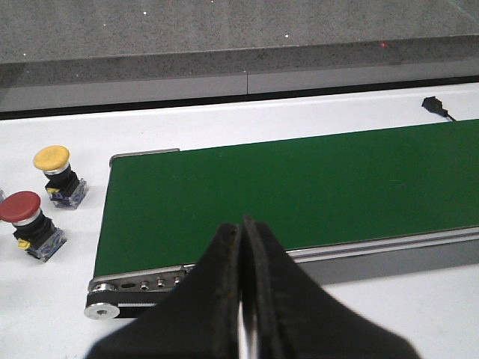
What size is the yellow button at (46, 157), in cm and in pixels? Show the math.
Actual span ≈ 3.6 cm
Edge pixels: (34, 157), (68, 157)
Span in the image = 68 − 34 = 34 px
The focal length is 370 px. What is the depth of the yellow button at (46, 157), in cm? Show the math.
Distance from the camera = focal length × actual span / span in the image = 370 × 3.6 / 34 = 39.2 cm
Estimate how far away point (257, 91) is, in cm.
61.5
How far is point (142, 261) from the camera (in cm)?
32.4
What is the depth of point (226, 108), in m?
0.605
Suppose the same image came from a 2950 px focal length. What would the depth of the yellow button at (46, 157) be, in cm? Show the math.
Distance from the camera = focal length × actual span / span in the image = 2950 × 3.6 / 34 = 312.4 cm
